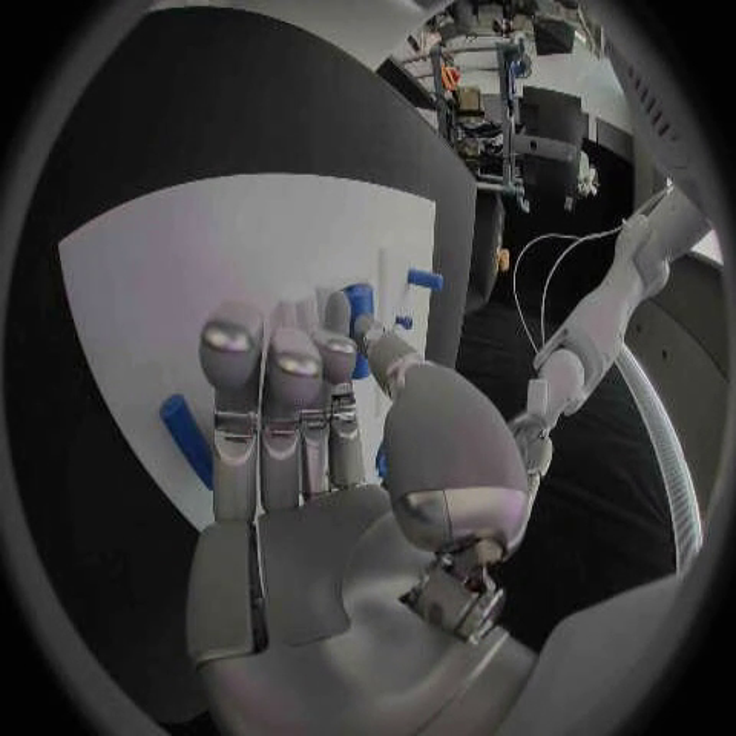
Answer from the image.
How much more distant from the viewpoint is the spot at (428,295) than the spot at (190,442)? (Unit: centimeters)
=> Looks like 24.6 centimeters.
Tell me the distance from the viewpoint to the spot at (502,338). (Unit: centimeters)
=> 181.9 centimeters.
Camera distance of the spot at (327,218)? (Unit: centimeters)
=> Somewhere near 13.6 centimeters.
